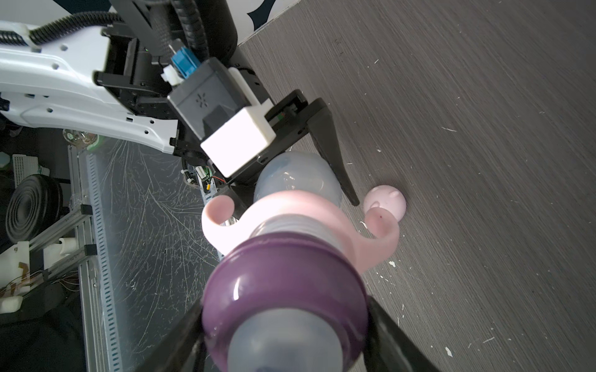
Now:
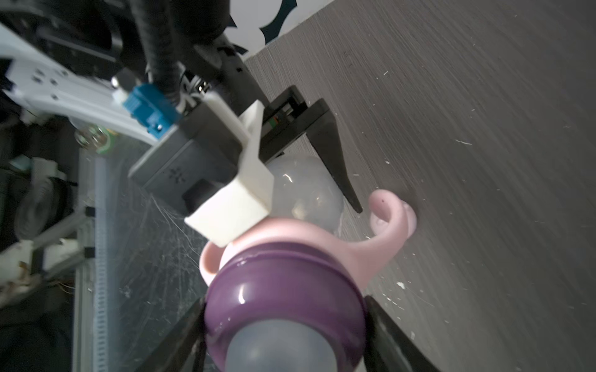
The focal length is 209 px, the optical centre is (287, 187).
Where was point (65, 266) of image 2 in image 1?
[67, 264]
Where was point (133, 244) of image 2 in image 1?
[134, 239]
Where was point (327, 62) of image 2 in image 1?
[319, 50]
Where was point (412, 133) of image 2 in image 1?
[401, 121]
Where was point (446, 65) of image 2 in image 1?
[434, 53]
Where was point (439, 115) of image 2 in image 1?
[427, 103]
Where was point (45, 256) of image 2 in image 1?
[44, 256]
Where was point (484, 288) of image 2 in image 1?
[465, 262]
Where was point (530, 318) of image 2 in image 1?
[503, 285]
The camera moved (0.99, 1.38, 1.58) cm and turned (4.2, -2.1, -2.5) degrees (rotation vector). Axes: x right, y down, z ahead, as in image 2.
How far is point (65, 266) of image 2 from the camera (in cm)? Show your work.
Same point in image 1: (67, 264)
Lens distortion: small
With the camera's turn undone = (67, 264) rotated by (-4.2, 2.1, 2.5) degrees = (73, 269)
Parallax in x = 73 - 65 = 8 px, too small to triangulate
Estimated depth ≈ 58.2 cm
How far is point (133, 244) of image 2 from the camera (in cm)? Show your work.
Same point in image 1: (134, 239)
Lens distortion: small
With the camera's turn undone = (134, 239) rotated by (-4.2, 2.1, 2.5) degrees = (140, 247)
Parallax in x = 140 - 133 = 7 px, too small to triangulate
Estimated depth ≈ 54.6 cm
